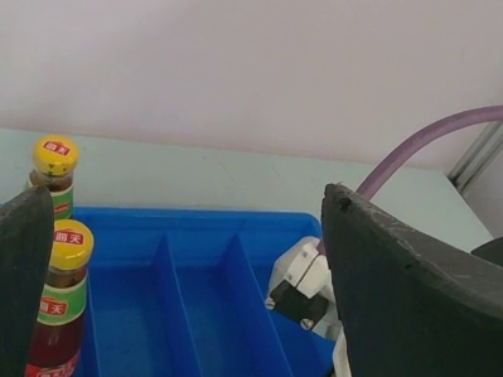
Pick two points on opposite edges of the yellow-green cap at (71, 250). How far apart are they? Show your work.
Real size ≈ 3.1 cm
Opposite edges: (69, 270), (75, 221)
Apparent size = √((75 − 69)² + (270 − 221)²) = 49 px
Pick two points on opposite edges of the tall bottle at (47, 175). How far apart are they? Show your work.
Real size ≈ 3.1 cm
Opposite edges: (29, 174), (71, 178)
Apparent size = √((71 − 29)² + (178 − 174)²) = 42 px
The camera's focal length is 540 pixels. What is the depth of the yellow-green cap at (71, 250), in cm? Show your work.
Distance = focal length × real size / apparent size = 540 × 3.1 / 49 = 34.2 cm
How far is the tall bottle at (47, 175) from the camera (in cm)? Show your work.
Distance = focal length × real size / apparent size = 540 × 3.1 / 42 = 39.9 cm
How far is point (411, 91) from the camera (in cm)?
81.0
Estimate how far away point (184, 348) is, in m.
0.473
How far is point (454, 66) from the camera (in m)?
0.795
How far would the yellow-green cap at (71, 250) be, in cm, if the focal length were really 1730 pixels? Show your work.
Distance = focal length × real size / apparent size = 1730 × 3.1 / 49 = 109.4 cm
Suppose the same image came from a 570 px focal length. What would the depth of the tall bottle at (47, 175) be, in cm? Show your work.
Distance = focal length × real size / apparent size = 570 × 3.1 / 42 = 42.1 cm
